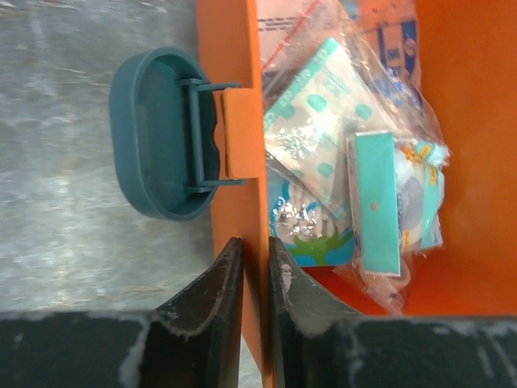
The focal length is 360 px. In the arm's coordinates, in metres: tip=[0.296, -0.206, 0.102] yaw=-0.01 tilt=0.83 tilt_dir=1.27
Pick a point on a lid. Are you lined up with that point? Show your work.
Lid: pixel (162, 99)
Going straight down, the gripper lands at: (214, 217)
Gap right in the picture ≈ -0.037 m
Gap up in the picture ≈ 0.053 m
Picture right, in the arm's axes = (cos(yaw), sin(yaw)) = (cos(-0.01), sin(-0.01)) = (1.000, -0.010)
Picture up, in the arm's axes = (-sin(yaw), cos(yaw)) = (0.010, 1.000)
Move = gap right · picture right + gap up · picture up = -0.037 · (1.000, -0.010) + 0.053 · (0.010, 1.000) = (-0.036, 0.053) m
Goal = tip + move = (0.296, -0.206) + (-0.036, 0.053) = (0.260, -0.153) m
Distance to move = √((-0.036)² + 0.053²) = 0.064 m
Lined up (within 0.02 m)? 0.064 ≥ 0.02, so no
